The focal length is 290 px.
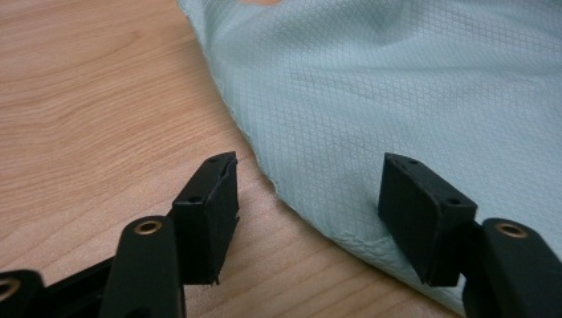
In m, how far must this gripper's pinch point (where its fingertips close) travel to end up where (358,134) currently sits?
0.031

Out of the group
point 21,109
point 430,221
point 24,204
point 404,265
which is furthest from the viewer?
point 21,109

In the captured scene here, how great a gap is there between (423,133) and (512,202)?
42mm

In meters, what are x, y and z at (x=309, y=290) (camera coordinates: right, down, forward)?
(0.009, 0.043, 0.093)

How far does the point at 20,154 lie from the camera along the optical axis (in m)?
0.120

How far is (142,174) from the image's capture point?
115 millimetres

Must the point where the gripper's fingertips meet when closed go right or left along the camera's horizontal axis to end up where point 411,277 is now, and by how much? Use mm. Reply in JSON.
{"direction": "right", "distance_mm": 31}

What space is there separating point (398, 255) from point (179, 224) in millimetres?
62

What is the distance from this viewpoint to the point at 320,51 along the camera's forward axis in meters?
0.147

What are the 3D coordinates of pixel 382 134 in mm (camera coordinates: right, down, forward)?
(44, -11, 124)

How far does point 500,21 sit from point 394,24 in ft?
0.195

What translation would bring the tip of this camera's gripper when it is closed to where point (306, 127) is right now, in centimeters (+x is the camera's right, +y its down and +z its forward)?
(0.1, -2.1, 0.9)

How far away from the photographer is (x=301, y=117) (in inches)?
4.94

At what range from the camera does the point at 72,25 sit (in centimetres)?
16.4

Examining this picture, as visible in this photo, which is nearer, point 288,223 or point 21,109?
point 288,223

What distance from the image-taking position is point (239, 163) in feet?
0.386

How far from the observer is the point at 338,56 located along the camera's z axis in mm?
148

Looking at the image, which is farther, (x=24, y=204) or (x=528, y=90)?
(x=528, y=90)

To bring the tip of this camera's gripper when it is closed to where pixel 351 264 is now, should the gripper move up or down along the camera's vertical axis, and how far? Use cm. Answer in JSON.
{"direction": "down", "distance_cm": 2.8}

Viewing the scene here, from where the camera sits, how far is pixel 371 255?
0.091 metres

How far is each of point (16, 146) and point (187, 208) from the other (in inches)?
4.29

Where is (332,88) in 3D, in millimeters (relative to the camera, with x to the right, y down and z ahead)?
(24, -34, 137)

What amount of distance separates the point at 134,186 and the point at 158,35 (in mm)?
94

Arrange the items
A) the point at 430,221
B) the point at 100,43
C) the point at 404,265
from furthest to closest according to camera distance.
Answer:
the point at 100,43 → the point at 404,265 → the point at 430,221

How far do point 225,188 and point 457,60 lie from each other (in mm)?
142

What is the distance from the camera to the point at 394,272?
3.59 inches

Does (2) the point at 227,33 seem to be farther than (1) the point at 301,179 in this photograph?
Yes
